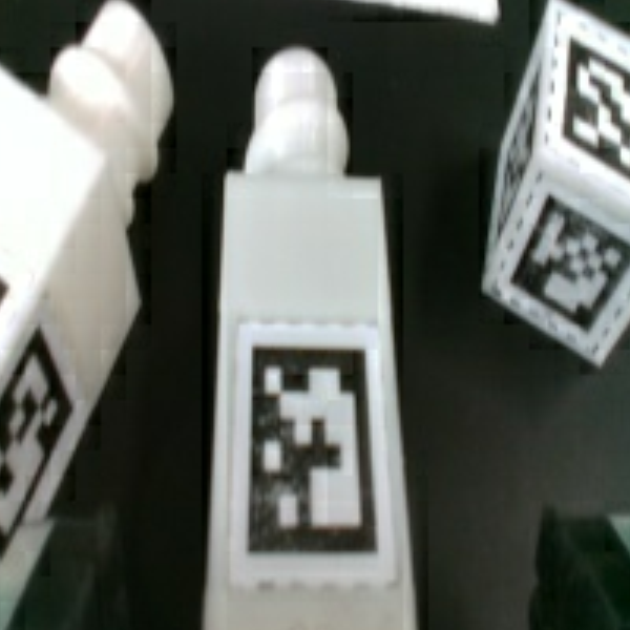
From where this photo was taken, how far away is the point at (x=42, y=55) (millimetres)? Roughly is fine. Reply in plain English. The distance from the camera to the point at (x=42, y=55) is 141 mm.
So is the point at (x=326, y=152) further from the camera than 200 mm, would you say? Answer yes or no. no
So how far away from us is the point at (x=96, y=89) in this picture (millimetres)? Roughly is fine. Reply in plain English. The distance between the lens and the point at (x=96, y=89) is 106 mm.
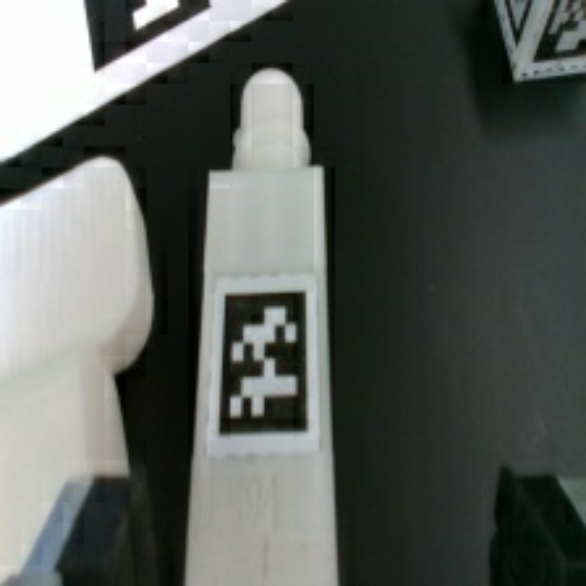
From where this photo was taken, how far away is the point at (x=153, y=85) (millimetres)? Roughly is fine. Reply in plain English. The distance from the camera to the point at (x=153, y=85) is 160 mm.
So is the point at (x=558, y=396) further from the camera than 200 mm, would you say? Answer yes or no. no
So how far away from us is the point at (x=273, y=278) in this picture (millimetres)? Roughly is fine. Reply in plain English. The distance between the lens and the point at (x=273, y=278) is 101 mm.
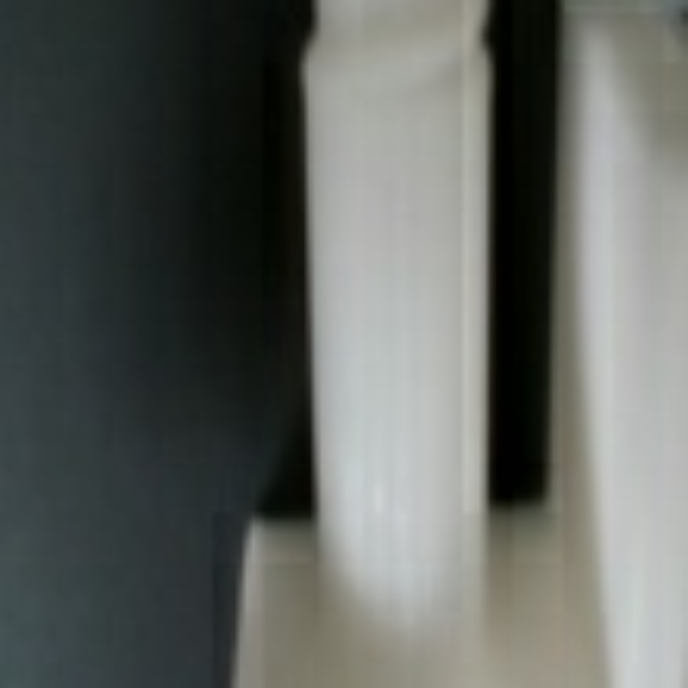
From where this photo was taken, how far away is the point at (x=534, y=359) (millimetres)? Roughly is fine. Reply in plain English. The distance from the camera to the point at (x=534, y=359) is 99 mm.
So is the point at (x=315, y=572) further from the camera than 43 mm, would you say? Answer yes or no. yes
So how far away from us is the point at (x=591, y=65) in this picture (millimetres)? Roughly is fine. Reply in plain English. The distance between the lens and the point at (x=591, y=65) is 82 mm.
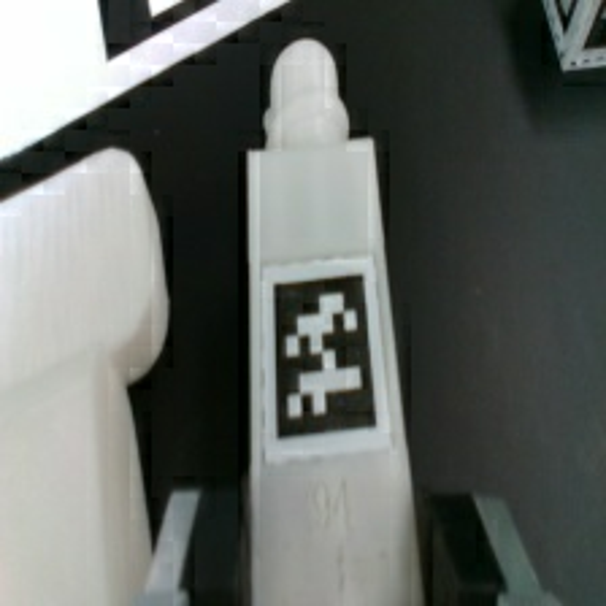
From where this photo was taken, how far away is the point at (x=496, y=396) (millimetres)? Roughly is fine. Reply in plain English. The distance from the camera to the point at (x=496, y=396) is 116 mm.
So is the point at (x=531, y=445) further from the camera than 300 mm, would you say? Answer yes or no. no
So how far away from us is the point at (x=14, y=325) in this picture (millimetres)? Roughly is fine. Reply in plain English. The distance between the lens and the point at (x=14, y=325) is 100 mm.
